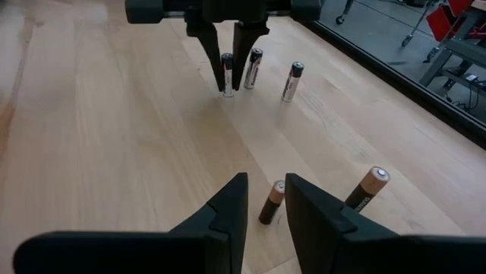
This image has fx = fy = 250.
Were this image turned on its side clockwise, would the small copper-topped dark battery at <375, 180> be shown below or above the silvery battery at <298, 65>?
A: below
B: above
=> A: below
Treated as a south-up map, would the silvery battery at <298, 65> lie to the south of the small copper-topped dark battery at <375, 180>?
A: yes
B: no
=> A: yes
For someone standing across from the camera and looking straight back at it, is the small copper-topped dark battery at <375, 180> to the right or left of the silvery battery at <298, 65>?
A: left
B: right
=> A: left
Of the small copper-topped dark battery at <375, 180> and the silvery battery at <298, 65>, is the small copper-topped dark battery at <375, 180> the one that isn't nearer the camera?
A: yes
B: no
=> B: no
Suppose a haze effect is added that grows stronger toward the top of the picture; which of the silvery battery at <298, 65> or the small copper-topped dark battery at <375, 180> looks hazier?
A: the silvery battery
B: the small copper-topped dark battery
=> A: the silvery battery
